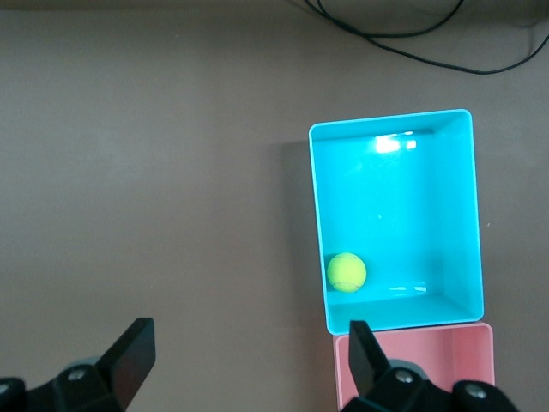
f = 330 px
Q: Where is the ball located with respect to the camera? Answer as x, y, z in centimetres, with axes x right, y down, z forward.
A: [11.6, 10.7, 53.9]
